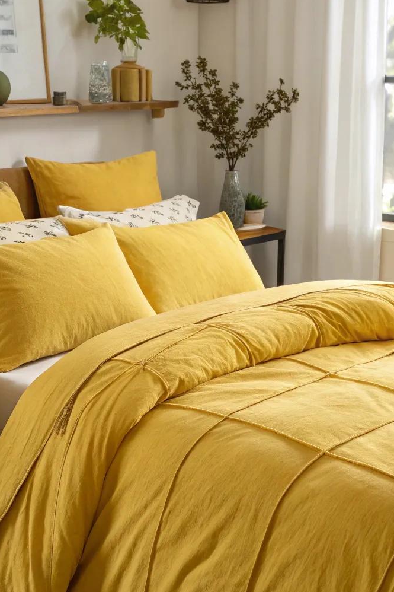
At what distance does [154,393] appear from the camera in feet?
7.17

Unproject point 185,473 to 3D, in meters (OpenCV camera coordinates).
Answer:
(-0.02, 0.37, 2.04)

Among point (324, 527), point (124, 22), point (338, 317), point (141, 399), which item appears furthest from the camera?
point (124, 22)

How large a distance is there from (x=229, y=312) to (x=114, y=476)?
590mm

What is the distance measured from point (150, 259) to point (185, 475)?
47.1 inches

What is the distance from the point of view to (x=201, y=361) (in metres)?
2.29

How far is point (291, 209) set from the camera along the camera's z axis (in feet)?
14.3

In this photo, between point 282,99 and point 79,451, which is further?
point 282,99

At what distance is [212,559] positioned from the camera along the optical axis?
1.94 metres

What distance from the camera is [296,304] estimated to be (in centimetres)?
263

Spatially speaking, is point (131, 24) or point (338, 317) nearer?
point (338, 317)

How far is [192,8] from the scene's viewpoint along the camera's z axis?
4431 millimetres

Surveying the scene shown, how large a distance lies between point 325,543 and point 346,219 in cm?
265

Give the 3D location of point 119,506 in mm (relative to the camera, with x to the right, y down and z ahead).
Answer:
(-173, 470, 2153)

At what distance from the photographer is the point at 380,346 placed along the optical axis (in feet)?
8.64

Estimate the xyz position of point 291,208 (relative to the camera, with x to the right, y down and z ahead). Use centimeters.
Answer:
(42, -39, 437)

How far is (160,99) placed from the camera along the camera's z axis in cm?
429

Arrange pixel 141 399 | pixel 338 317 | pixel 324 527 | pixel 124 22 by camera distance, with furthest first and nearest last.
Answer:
1. pixel 124 22
2. pixel 338 317
3. pixel 141 399
4. pixel 324 527

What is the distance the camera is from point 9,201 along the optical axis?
320 centimetres

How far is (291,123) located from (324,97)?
0.23 m

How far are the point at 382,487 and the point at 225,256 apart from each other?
5.30 feet

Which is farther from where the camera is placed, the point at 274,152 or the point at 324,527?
the point at 274,152

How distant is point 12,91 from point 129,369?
66.9 inches
